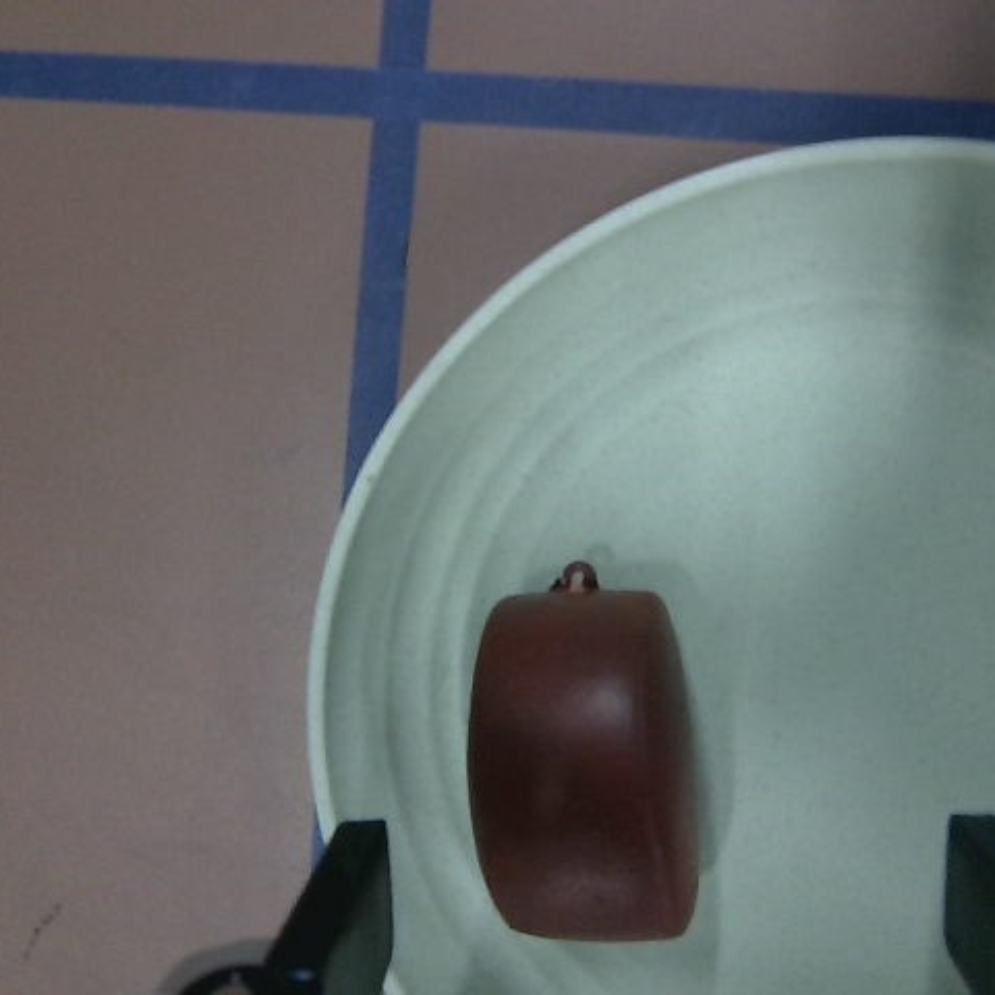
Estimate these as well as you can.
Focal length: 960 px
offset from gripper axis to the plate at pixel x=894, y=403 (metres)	right: 0.044, up: 0.074
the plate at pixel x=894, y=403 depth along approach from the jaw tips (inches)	0.9
